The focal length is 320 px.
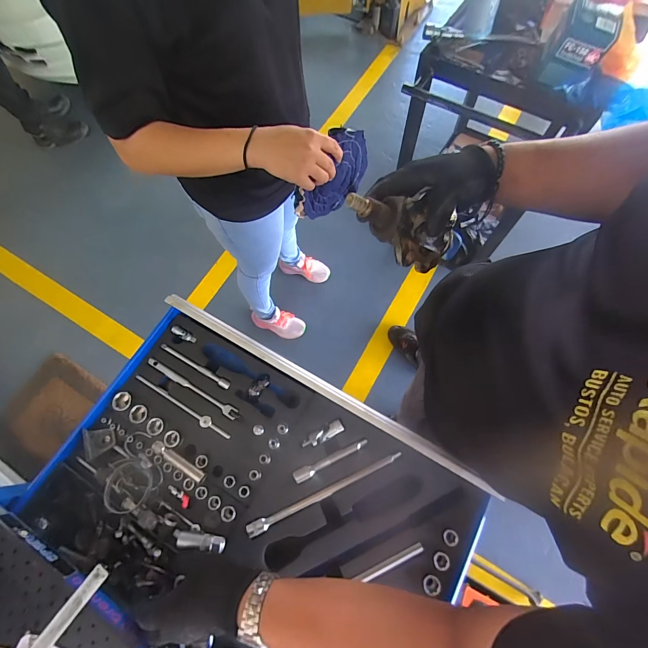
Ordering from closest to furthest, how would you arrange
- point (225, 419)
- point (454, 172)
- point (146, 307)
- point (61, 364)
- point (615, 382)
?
point (615, 382)
point (454, 172)
point (225, 419)
point (61, 364)
point (146, 307)

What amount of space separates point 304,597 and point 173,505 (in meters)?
0.244

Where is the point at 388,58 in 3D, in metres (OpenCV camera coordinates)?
(0.394, -1.637, 2.002)

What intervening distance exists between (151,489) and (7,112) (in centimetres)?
228.7

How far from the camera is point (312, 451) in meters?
0.504

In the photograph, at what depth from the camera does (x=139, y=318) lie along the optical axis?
84.28 inches

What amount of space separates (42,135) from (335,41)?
182.8 centimetres

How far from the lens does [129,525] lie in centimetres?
47.8

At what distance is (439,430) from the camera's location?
52.2cm

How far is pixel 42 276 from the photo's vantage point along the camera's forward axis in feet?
5.315

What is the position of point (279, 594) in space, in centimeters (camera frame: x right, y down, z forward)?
(-4.9, 29.6, 35.6)

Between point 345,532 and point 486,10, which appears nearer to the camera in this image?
point 345,532

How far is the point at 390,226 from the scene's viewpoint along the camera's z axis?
36.4cm

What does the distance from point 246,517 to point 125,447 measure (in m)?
0.219

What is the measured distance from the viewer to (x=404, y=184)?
0.382 m

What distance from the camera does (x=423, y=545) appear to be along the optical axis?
1.491ft

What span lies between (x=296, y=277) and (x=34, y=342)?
139.0 centimetres

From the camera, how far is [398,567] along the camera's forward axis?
449mm

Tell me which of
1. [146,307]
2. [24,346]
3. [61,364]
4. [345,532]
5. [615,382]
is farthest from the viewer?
[146,307]

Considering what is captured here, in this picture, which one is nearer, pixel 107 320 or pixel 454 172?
pixel 454 172

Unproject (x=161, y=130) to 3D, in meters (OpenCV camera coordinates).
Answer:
(-0.239, -0.284, 0.478)

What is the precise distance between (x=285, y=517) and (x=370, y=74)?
2335 millimetres

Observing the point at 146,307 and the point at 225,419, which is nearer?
the point at 225,419
